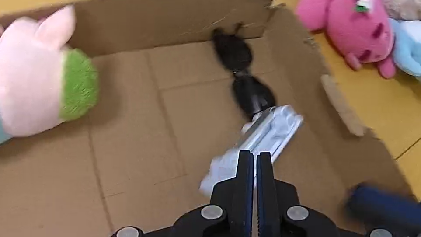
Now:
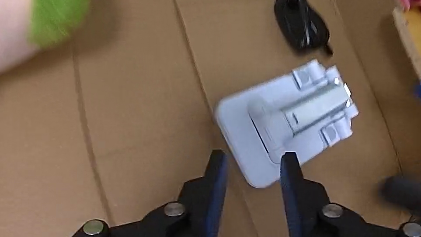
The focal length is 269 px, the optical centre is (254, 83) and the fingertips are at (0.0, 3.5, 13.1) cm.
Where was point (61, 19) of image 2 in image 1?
[82, 102]
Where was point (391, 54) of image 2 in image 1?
[328, 112]
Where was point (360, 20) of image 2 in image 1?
[304, 87]
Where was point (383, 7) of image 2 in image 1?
[317, 75]
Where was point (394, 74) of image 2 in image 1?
[334, 127]
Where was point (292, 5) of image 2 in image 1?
[243, 84]
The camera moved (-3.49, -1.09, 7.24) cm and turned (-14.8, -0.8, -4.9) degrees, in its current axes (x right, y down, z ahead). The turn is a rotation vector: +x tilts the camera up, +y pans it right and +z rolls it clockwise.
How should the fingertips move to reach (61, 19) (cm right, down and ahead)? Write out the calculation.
In image 1: (82, 102)
Lens distortion: too large to triangulate
Depth by eye ≈ 12.1 cm
Right of the camera ≈ -11.0 cm
Down from the camera ≈ -3.7 cm
Offset = (right, down, depth) − fingertips = (-11.0, -3.7, 12.1) − (0.0, 3.5, 13.1) = (-11.0, -7.2, -1.0) cm
If I closed now, would that point be between the fingertips? no
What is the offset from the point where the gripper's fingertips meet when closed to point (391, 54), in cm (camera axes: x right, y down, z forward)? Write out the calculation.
In image 1: (328, 112)
Lens distortion: too large to triangulate
Depth by eye ≈ 21.9 cm
Right of the camera ≈ 12.3 cm
Down from the camera ≈ -2.6 cm
Offset = (right, down, depth) − fingertips = (12.3, -2.6, 21.9) − (0.0, 3.5, 13.1) = (12.3, -6.1, 8.8) cm
If I closed now, would that point be between the fingertips? no
